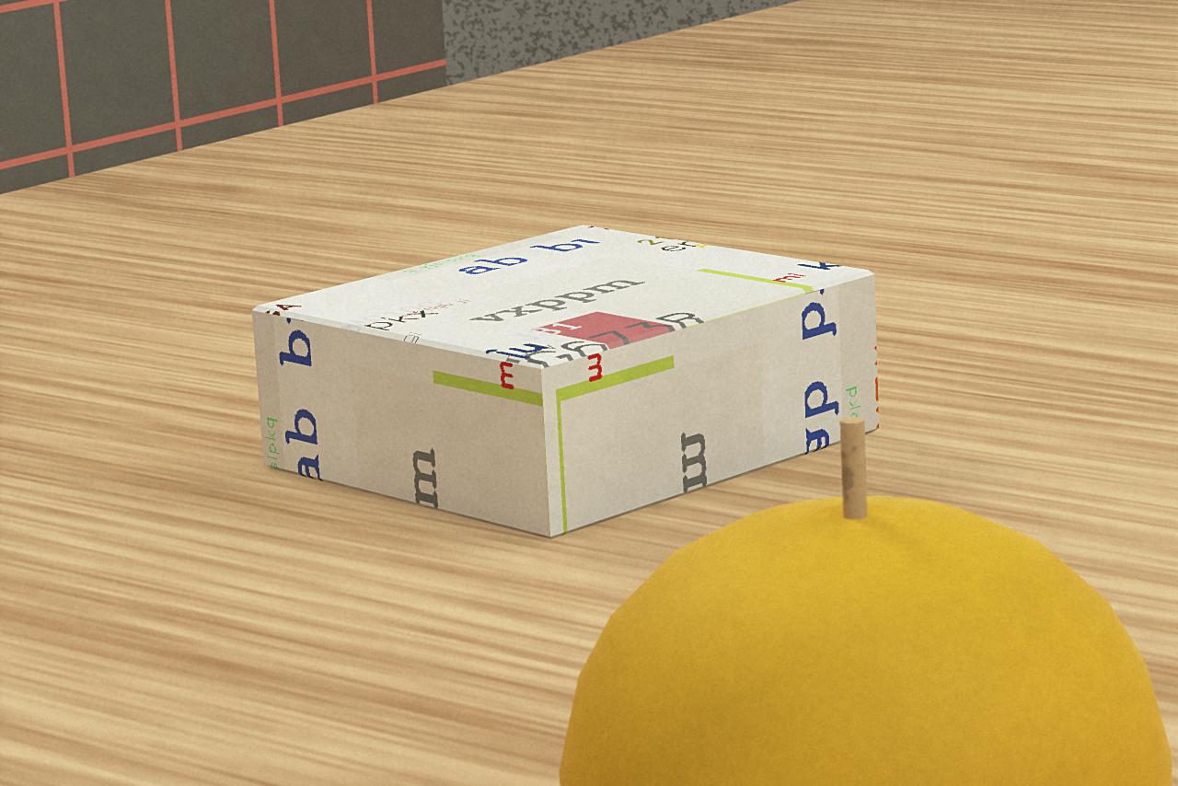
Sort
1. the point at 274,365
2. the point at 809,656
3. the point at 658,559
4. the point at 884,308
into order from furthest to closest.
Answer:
the point at 884,308 > the point at 274,365 > the point at 658,559 > the point at 809,656

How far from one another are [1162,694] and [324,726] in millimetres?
114

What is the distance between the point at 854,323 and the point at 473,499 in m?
0.08

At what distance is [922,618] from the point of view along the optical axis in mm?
324

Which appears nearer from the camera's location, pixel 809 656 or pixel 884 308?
pixel 809 656

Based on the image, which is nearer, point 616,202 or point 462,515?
point 462,515

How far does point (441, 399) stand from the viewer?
548 millimetres

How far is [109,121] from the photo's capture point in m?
1.27

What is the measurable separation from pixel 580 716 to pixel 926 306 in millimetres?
352

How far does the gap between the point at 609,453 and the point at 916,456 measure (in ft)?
0.20

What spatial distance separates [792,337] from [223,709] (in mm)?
144

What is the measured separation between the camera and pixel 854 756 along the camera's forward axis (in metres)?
0.32

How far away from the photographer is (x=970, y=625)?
1.063 feet

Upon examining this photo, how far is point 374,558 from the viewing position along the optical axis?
0.53 meters

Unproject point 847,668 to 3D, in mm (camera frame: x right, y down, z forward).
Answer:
(25, 26, 320)

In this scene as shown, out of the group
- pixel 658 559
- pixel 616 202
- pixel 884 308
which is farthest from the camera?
pixel 616 202

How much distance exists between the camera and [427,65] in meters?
1.41

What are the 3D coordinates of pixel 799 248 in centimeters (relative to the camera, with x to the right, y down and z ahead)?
(4.7, -3.2, 74.1)

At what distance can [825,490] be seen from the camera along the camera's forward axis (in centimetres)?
55.7

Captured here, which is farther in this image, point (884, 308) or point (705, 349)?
point (884, 308)

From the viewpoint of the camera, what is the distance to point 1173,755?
43.1cm

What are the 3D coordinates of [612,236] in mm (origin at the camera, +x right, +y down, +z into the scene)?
(4, -29, 621)

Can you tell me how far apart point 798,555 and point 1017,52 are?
2.215ft
